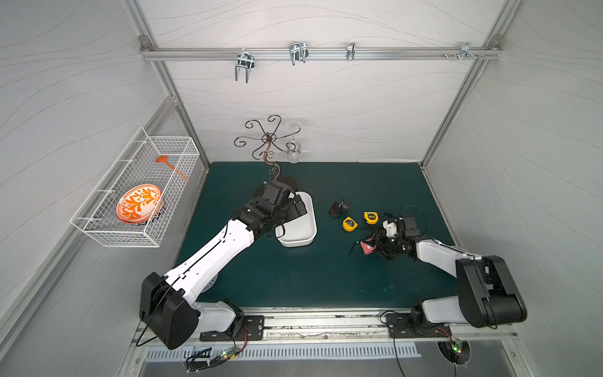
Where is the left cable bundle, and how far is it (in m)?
(196, 361), 0.687 m
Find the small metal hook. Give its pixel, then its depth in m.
(350, 52), 0.800 m
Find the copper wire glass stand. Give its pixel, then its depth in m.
(270, 139), 0.883 m
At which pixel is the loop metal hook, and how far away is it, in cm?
(300, 49), 77.3 cm
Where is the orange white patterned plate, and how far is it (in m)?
(135, 202), 0.645 m
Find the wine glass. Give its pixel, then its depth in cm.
(294, 153), 98.1 cm
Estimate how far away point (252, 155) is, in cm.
81.0
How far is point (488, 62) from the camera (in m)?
0.85
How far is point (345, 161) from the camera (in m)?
1.27
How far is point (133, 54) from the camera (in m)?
0.75
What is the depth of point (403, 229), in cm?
76.0
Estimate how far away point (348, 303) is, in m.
0.80
